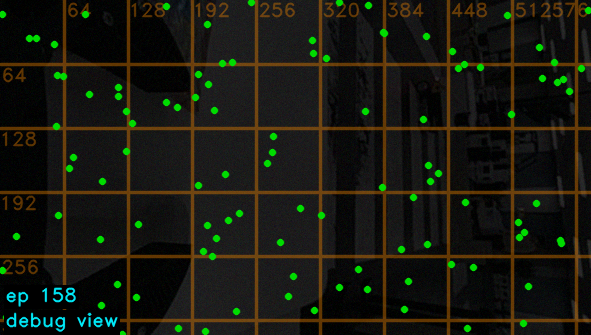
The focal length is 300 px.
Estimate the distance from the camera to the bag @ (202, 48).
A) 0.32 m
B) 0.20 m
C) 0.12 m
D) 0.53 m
A) 0.32 m
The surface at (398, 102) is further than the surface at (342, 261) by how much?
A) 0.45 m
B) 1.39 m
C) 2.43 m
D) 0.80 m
B) 1.39 m
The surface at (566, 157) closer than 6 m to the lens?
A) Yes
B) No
B) No
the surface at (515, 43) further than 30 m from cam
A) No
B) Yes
A) No
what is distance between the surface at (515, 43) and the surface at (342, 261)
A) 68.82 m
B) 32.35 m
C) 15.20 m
C) 15.20 m
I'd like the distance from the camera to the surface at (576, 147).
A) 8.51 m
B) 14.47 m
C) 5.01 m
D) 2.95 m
A) 8.51 m
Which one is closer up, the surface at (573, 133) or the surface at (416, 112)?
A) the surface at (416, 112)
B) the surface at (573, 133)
A) the surface at (416, 112)
